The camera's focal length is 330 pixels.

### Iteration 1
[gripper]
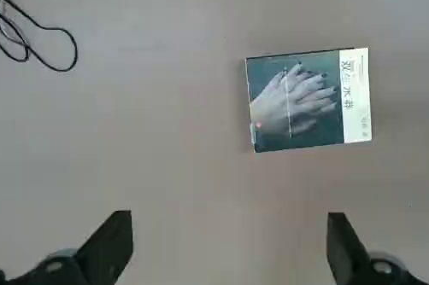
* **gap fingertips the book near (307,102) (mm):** 437

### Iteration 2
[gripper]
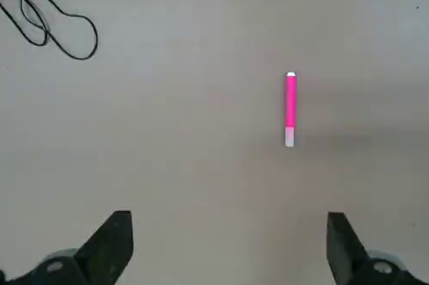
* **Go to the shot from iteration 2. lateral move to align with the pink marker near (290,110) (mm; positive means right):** 73
